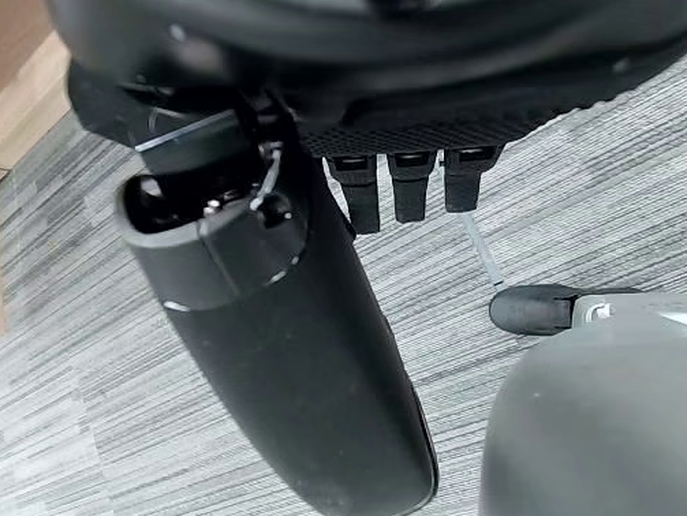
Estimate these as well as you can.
depth reading for pixel 213,504 - 845 mm
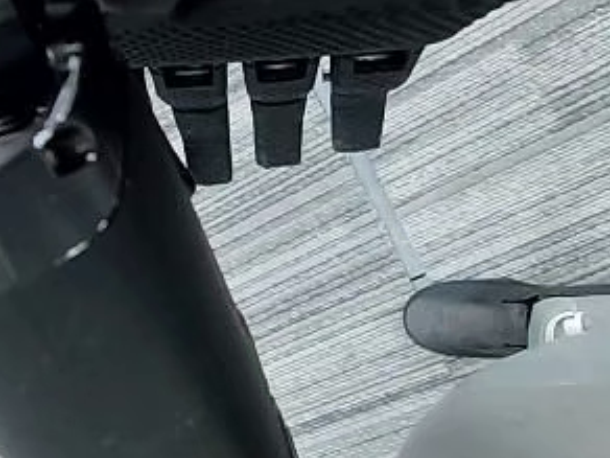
depth reading for pixel 203,283 - 80 mm
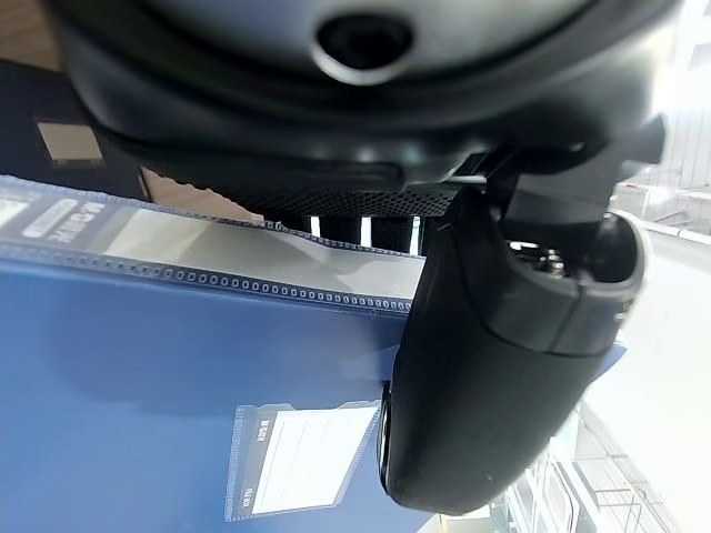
depth reading for pixel 627,264 - 59 mm
